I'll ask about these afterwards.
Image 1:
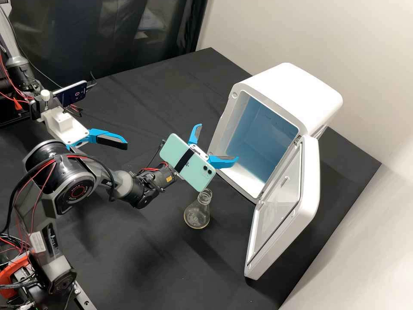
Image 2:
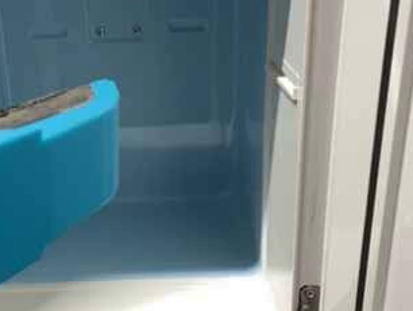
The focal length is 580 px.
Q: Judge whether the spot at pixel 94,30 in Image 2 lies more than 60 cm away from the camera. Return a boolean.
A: false
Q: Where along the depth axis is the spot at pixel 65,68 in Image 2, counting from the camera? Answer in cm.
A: 36.2 cm
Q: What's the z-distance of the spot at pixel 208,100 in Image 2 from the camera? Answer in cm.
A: 38.2 cm
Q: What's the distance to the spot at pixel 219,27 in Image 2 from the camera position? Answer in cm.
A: 36.3 cm
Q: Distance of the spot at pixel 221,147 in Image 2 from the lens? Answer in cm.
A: 39.5 cm
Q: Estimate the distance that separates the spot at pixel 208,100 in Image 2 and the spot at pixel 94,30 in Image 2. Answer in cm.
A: 8.6 cm
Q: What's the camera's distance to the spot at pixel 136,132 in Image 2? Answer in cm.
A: 38.6 cm
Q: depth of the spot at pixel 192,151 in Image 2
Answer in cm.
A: 39.6 cm
